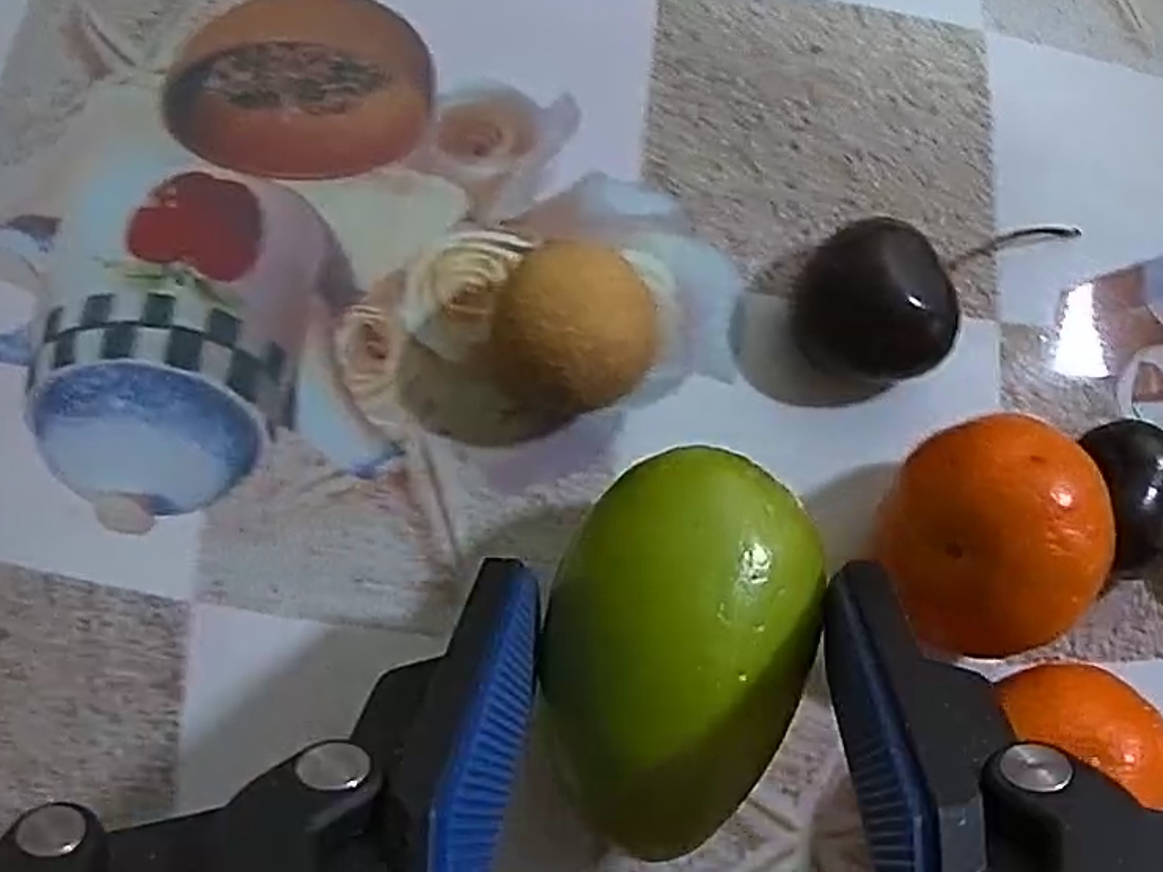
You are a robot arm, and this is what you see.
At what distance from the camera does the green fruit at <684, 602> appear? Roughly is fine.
around 11 cm
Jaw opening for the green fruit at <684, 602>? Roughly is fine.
around 3 cm
